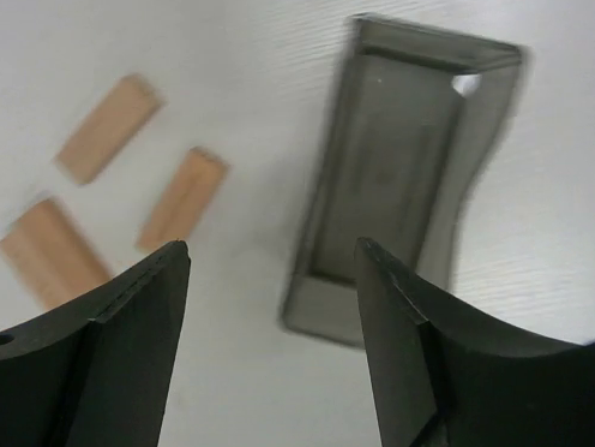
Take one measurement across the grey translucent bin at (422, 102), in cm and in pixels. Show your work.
Real size ≈ 8.7 cm
Opposite edges: (320, 167), (461, 202)
Size in pixels = √((461 − 320)² + (202 − 167)²) = 145 px
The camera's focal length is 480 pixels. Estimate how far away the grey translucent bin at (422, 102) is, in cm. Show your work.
Distance from the camera = focal length × real size / size in pixels = 480 × 8.7 / 145 = 28.8 cm
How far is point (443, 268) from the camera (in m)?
0.292
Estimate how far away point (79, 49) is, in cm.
29.5
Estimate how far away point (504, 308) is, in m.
0.293
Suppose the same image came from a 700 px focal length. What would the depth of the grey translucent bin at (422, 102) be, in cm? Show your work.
Distance from the camera = focal length × real size / size in pixels = 700 × 8.7 / 145 = 42.0 cm
